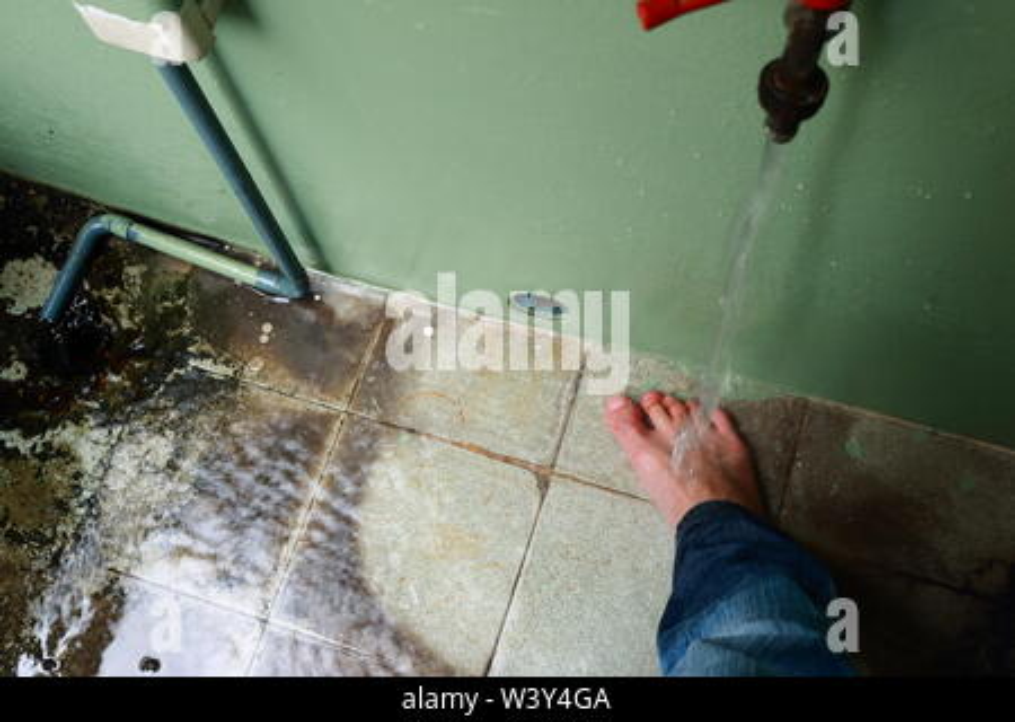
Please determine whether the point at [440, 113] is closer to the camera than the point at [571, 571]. Yes.
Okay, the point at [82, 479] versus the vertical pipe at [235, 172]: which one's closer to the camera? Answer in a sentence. Of the point at [82, 479] and the vertical pipe at [235, 172], the shallower in depth is the vertical pipe at [235, 172].
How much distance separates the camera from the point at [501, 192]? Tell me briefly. The point at [501, 192] is at a depth of 5.4 feet.
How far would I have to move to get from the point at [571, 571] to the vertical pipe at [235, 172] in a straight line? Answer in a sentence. The real-world distance between the point at [571, 571] and the vertical pipe at [235, 172] is approximately 2.4 feet.
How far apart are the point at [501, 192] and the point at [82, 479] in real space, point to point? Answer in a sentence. Between the point at [501, 192] and the point at [82, 479], the distance is 2.6 feet.
